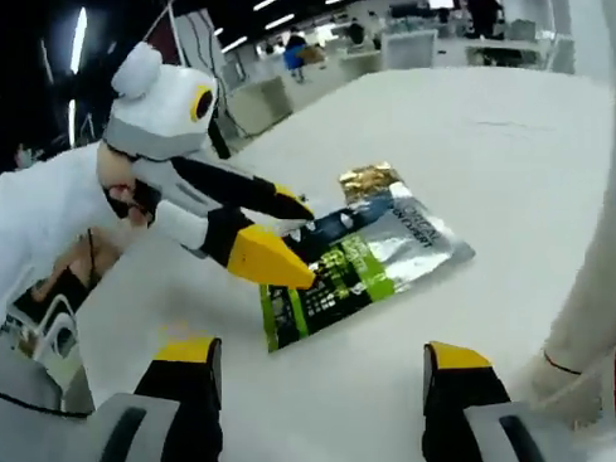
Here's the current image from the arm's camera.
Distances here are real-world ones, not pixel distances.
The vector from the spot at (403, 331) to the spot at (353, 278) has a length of 5.6 cm.
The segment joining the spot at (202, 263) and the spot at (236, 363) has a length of 13.9 cm.
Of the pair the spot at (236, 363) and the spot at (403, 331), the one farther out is the spot at (236, 363).
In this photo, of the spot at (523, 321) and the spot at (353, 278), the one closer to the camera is the spot at (523, 321).
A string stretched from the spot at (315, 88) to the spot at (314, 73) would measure 17.1 cm.
